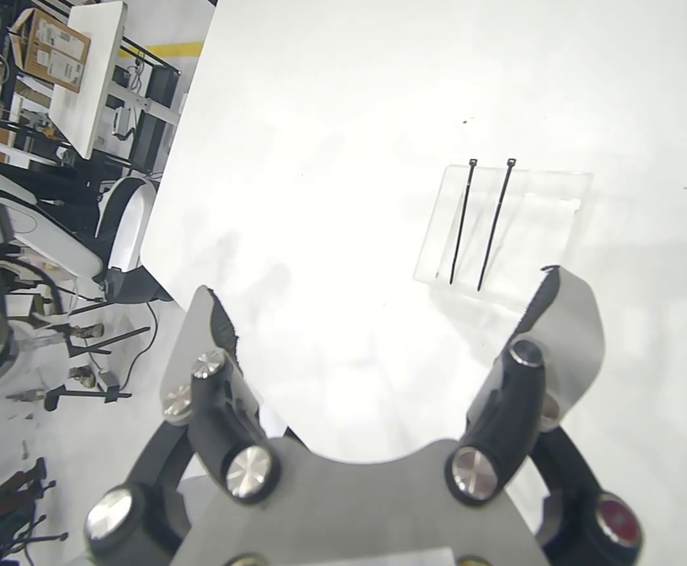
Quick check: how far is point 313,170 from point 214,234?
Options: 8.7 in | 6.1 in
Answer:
8.7 in
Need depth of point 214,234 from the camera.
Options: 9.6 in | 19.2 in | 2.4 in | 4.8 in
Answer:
19.2 in
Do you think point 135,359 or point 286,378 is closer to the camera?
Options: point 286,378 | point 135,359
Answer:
point 286,378
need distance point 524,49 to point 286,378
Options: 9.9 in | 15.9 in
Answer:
15.9 in
